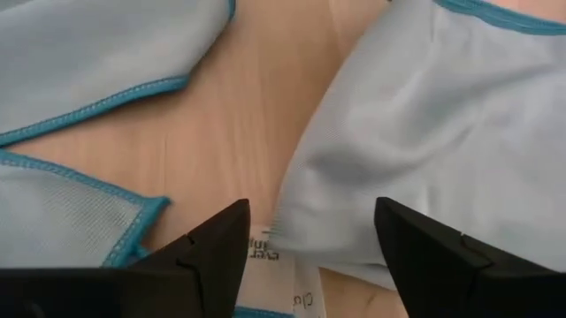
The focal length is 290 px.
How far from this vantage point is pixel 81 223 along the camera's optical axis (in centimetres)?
10.2

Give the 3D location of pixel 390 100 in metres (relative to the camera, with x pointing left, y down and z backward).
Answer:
(-0.058, -0.033, -0.155)

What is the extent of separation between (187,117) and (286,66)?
0.06 m

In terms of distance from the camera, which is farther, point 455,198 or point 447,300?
point 455,198

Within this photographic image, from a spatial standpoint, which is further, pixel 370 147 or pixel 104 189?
pixel 370 147

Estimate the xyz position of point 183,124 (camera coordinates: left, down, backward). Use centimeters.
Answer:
(4.8, -1.8, -13.7)

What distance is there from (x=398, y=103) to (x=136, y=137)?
134 mm

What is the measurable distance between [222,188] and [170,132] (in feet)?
0.12

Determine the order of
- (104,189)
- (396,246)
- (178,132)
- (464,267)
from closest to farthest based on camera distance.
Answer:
(464,267) → (396,246) → (104,189) → (178,132)

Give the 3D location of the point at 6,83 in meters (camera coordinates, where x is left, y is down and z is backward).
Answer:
(0.121, -0.034, -0.123)

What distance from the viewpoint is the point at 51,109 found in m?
0.13

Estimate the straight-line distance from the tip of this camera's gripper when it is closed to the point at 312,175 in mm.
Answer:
27

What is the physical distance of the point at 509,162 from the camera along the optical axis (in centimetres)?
15.6

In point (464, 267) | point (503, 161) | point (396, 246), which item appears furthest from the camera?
point (503, 161)

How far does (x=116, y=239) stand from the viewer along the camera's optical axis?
0.10 metres

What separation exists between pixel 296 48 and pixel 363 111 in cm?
5.4

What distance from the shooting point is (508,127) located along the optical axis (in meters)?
0.16

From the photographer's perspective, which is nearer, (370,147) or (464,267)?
(464,267)

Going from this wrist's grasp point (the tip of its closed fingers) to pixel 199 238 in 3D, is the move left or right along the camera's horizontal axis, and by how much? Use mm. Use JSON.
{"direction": "left", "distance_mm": 32}

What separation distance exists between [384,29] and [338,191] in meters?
0.11

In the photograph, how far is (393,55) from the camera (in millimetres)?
166

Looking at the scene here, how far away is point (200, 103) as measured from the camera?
0.464ft

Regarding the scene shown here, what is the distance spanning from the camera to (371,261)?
0.399ft

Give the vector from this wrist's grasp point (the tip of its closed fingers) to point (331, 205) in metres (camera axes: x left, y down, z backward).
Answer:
(-0.011, 0.002, -0.021)

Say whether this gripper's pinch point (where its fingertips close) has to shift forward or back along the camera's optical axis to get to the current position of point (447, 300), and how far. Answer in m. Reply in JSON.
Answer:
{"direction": "back", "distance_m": 0.043}

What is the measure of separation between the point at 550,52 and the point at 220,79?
213 mm

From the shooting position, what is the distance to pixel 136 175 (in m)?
0.12
